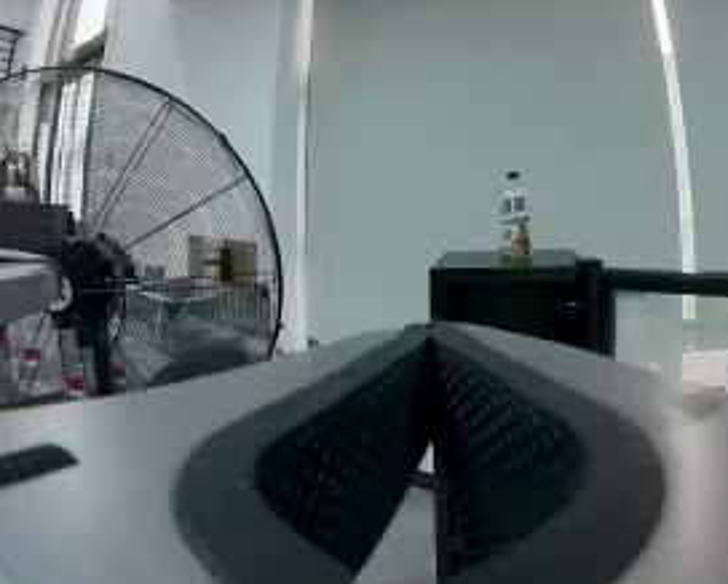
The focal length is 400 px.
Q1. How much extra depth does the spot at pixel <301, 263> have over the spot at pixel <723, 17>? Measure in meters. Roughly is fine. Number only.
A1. 1.4

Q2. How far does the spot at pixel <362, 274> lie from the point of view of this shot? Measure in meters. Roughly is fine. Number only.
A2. 2.1

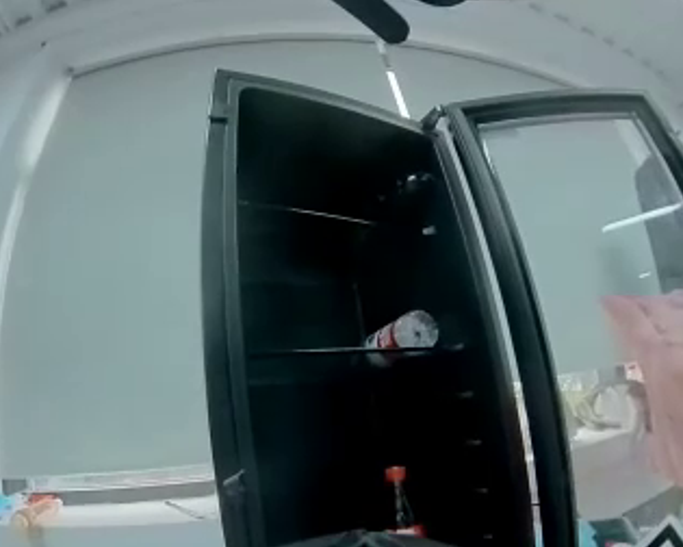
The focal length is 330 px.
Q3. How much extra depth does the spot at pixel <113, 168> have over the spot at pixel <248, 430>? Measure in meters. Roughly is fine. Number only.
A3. 1.1

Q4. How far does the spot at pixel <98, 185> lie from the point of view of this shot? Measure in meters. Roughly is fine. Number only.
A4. 1.3

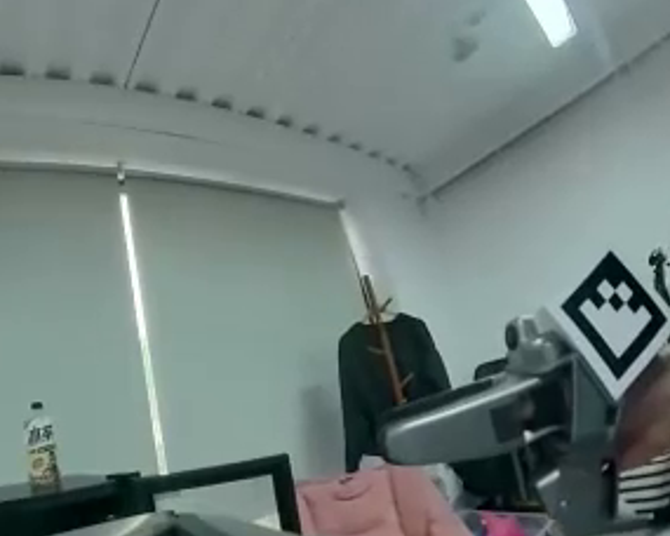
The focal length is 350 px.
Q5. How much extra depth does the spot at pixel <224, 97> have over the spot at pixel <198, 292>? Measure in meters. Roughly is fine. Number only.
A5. 0.3

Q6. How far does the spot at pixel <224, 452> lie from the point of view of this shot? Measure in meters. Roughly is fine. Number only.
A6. 1.6

